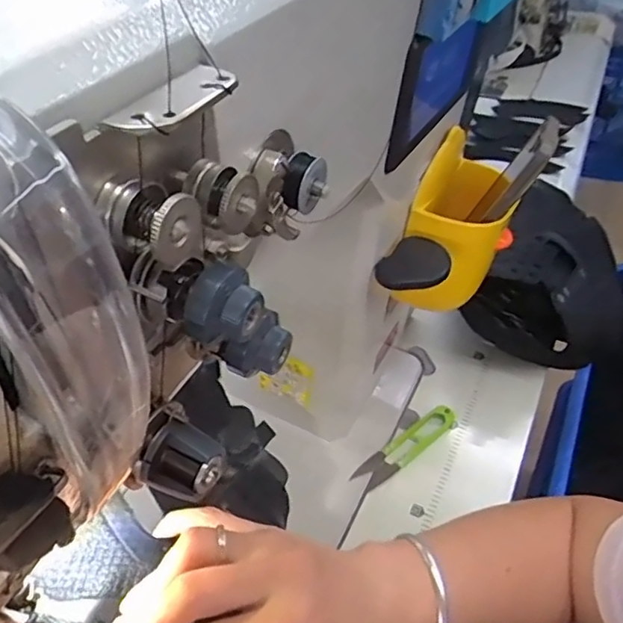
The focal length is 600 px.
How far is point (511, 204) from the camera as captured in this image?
0.43 metres

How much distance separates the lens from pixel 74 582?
278 mm

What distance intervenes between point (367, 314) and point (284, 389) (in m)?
0.11

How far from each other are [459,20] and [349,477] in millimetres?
371

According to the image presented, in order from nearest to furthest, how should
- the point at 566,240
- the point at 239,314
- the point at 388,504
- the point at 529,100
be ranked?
the point at 239,314
the point at 388,504
the point at 566,240
the point at 529,100

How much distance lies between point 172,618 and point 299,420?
0.980 feet

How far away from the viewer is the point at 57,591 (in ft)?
0.90

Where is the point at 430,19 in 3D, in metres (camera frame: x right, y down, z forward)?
(0.057, -0.141, 0.290)

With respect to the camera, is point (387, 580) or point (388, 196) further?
point (388, 196)

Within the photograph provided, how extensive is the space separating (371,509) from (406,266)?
21.8 centimetres

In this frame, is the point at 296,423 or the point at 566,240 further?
the point at 566,240

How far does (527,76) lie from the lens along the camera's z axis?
1186mm

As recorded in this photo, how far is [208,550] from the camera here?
269mm

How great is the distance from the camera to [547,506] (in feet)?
1.34

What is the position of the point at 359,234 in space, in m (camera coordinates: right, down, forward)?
(0.032, -0.051, 0.398)

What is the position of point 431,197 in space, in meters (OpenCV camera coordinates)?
(0.088, -0.083, 0.439)

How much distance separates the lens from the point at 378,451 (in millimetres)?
549

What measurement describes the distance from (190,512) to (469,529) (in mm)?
178

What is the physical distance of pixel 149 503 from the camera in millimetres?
398

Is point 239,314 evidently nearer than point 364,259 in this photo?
Yes

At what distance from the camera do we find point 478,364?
0.62 metres

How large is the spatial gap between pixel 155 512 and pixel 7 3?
29.9 cm

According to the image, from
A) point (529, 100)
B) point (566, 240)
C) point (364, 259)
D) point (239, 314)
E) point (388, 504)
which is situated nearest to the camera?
point (239, 314)
